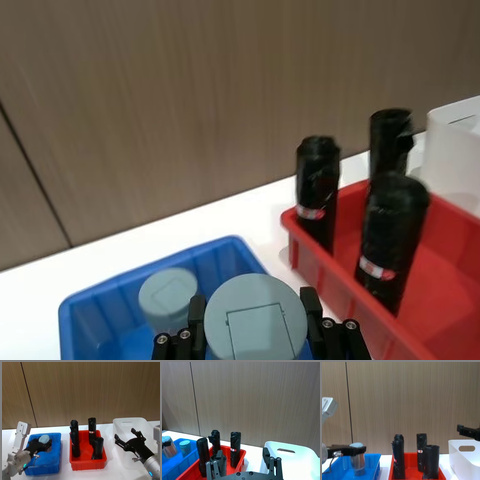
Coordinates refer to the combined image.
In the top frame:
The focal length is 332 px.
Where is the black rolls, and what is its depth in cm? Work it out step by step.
Location: (388, 218)
Edge pixels: (363, 235), (415, 248)
Span in the image = sqrt((415 - 363)^2 + (248 - 235)^2) = 54 px
Real span: about 3.8 cm
Distance from the camera = focal length * real span / span in the image = 332 * 3.8 / 54 = 23.4 cm
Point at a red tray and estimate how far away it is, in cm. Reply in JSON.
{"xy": [456, 276], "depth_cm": 36.3}
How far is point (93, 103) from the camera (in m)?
0.383
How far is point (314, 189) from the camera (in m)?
0.306
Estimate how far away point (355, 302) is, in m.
0.286
